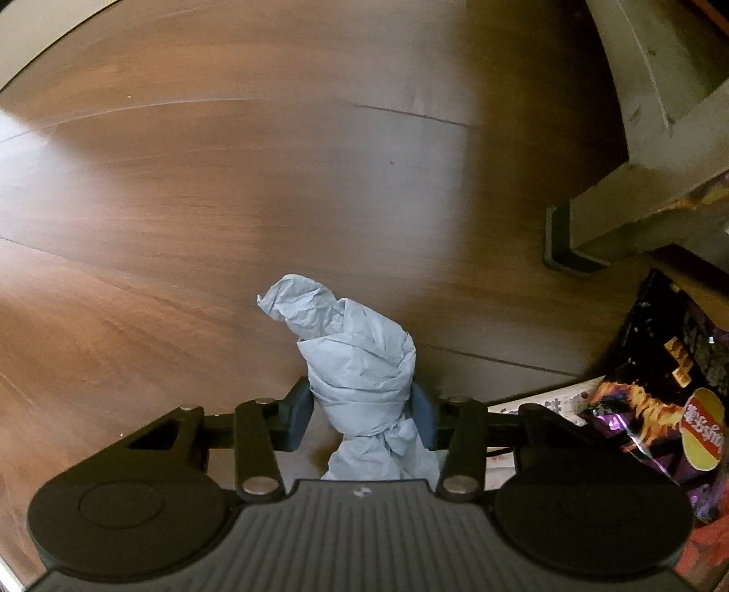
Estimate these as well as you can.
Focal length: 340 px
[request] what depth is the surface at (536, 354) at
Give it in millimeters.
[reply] Roughly 180 mm from the viewpoint.
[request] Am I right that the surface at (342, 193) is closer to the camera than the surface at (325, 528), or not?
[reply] no
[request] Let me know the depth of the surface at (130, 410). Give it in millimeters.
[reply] I'd say 190 mm.
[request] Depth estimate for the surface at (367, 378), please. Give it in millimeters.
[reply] Maybe 122 mm.
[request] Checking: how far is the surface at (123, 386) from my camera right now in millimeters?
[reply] 192 mm from the camera.
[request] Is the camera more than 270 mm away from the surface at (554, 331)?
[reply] no
